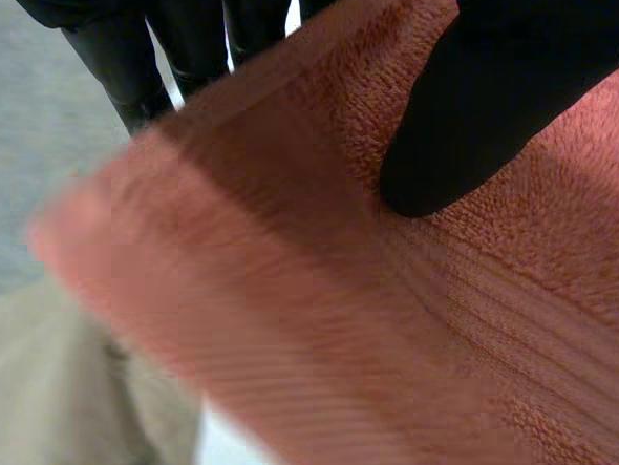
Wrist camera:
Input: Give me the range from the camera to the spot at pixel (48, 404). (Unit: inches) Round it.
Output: 8 in.
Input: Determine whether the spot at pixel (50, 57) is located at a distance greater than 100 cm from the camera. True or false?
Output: False.
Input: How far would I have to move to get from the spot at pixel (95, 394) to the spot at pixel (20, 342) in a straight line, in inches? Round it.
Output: 2 in.
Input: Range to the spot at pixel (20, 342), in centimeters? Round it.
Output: 23 cm.
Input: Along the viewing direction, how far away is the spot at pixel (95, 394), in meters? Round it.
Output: 0.22 m.
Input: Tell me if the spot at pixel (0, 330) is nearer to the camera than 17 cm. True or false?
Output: False.
